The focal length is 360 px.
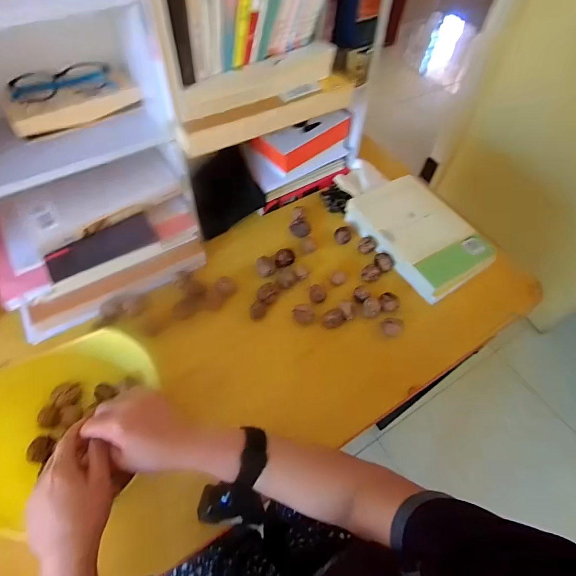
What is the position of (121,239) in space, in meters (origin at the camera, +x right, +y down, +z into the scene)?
(-0.251, -0.073, 0.537)

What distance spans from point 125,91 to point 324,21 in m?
0.322

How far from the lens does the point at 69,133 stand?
498 mm

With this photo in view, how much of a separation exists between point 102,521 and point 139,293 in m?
0.341

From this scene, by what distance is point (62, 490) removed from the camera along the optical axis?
1.096 ft

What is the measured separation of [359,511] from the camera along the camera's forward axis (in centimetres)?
36.7

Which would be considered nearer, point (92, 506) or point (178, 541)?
point (92, 506)

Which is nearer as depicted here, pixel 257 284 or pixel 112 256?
pixel 112 256

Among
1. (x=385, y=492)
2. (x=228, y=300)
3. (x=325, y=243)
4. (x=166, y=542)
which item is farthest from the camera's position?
(x=325, y=243)

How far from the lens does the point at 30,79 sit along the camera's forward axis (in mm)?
474

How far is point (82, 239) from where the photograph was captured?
1.653 feet

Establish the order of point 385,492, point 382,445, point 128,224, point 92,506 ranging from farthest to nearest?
point 382,445
point 128,224
point 385,492
point 92,506

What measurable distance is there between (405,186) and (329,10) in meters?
0.326

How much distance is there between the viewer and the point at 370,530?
1.174 ft

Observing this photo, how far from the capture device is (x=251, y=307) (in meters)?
0.584

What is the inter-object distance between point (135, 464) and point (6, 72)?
0.508m

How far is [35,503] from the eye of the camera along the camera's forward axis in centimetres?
33.1

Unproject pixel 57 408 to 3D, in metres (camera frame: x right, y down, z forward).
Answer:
(-0.310, 0.161, 0.478)

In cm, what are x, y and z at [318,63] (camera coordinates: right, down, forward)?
(4.4, -32.8, 51.9)

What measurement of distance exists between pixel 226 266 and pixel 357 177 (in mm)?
342

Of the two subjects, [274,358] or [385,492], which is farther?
[274,358]

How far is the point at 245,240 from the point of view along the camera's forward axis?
2.183ft

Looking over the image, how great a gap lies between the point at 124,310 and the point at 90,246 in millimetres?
115
